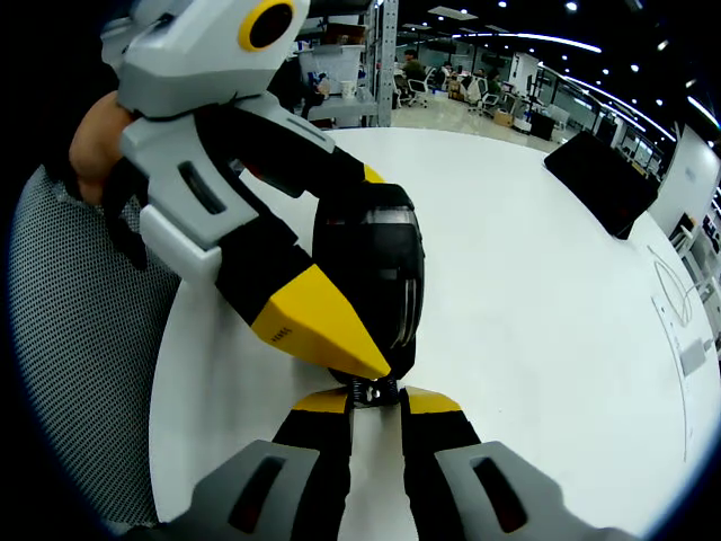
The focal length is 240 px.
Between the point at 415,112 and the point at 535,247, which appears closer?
the point at 535,247

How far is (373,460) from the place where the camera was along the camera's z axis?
0.096 meters

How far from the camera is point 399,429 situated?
10.7cm

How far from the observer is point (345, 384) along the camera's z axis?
0.389ft

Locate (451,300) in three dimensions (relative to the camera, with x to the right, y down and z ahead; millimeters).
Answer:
(57, 16, 158)

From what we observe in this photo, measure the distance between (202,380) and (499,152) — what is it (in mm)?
523

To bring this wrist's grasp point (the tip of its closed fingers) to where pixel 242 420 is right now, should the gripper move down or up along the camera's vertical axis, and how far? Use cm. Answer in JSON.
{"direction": "down", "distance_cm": 2.1}

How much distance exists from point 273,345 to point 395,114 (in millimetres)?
3827

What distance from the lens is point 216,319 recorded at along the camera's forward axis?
0.145m

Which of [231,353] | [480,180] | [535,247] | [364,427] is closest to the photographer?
[364,427]

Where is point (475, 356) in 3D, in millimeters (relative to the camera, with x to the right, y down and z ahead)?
(66, 50, 132)

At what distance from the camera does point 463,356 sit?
0.133 m

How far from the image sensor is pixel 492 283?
16.8 centimetres

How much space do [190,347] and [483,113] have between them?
17.472 feet

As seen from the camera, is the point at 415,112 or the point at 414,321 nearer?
the point at 414,321

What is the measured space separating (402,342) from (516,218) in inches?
8.65

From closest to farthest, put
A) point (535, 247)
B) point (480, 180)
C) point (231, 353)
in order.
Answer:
1. point (231, 353)
2. point (535, 247)
3. point (480, 180)

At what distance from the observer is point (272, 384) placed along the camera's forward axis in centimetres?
12.0

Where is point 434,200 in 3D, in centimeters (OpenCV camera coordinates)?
(6.8, -8.0, 23.5)

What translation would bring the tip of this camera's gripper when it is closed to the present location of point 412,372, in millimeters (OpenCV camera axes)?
(21, -7, 2)

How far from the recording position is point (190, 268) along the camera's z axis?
0.057 m

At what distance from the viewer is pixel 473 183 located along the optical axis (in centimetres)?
26.5

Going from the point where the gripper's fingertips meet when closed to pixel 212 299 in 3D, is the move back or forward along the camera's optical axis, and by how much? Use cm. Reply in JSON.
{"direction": "forward", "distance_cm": 3.0}

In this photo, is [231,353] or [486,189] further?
[486,189]

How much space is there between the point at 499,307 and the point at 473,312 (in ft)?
0.076

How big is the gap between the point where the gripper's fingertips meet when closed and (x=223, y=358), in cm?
9.9

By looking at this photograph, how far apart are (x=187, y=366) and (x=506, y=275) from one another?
25.1 centimetres
